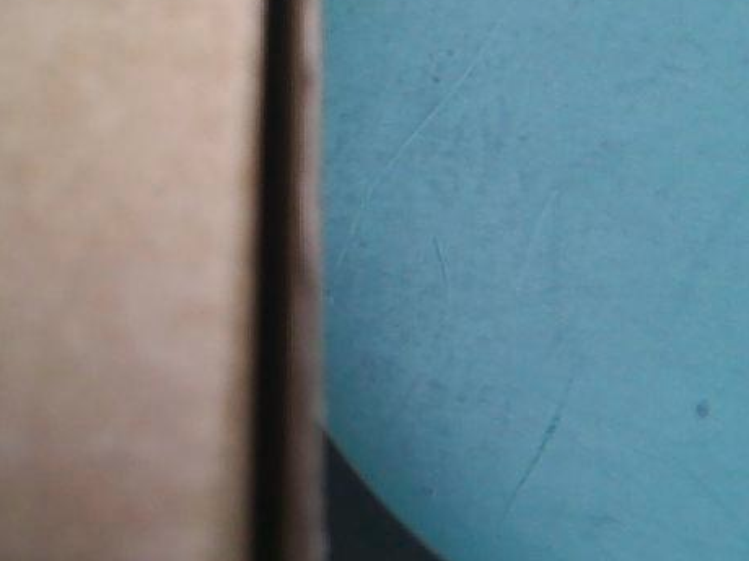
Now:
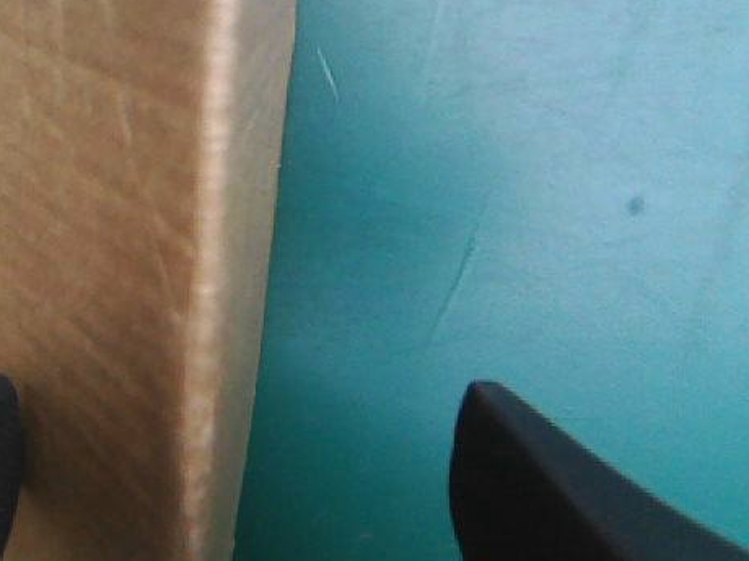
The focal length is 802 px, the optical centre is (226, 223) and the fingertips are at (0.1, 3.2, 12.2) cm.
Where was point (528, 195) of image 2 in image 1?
[606, 387]
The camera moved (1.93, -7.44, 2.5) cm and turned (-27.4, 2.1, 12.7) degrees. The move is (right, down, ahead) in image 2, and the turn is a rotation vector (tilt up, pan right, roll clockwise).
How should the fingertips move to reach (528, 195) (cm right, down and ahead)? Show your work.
Match in image 1: (606, 387)
Lens distortion: small
Corrected for the turn = (606, 387) rotated by (27.4, -2.1, -12.7) degrees = (569, -90)
Shift in y = -90 - 195 = -285 px
Pixels from centre = -90 - 223 = -313 px
Depth = (focal length * move down - pixels from centre * move ahead) / shift = (802 * (-7.44) - (-313) * 2.5) / (-285) = (-5966.88 - (-782.5)) / (-285) = -5184.38 / (-285) = 18.2 cm
Right of the camera = (x - centre x) * depth / focal length = (528 - 226) * 18.2 / 802 = 6.9 cm
Down from the camera = (y - centre y) * depth / focal length = (195 - 223) * 18.2 / 802 = -0.6 cm
From the fingertips = (right, down, depth) - fingertips = (6.9, -0.6, 18.2) - (0.1, 3.2, 12.2) = (6.8, -3.8, 6.0) cm
Between the fingers? no
